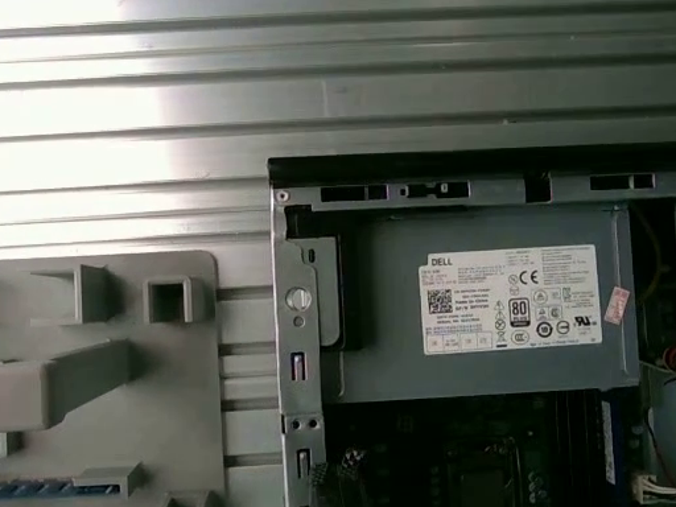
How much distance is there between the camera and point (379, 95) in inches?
15.45

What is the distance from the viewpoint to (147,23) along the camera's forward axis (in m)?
0.383

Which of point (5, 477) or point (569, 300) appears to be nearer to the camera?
point (569, 300)

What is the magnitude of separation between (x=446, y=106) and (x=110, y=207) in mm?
256

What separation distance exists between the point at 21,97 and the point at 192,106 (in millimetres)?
125

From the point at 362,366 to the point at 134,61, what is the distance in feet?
0.965

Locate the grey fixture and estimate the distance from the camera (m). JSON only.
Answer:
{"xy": [188, 355], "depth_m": 0.359}

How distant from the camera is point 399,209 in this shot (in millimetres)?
217

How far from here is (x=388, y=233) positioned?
224mm

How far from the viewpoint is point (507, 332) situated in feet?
0.740

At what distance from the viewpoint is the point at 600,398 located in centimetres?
35.6

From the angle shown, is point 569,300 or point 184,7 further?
point 184,7

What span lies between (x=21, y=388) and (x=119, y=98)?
236 millimetres

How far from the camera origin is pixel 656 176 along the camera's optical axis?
8.92 inches

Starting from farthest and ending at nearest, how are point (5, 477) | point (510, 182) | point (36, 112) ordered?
point (36, 112), point (5, 477), point (510, 182)

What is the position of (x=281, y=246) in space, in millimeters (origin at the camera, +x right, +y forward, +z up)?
(-22, 207, 3)

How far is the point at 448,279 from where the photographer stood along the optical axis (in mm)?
225

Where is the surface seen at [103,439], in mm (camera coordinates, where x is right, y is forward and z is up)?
(-164, 348, -130)
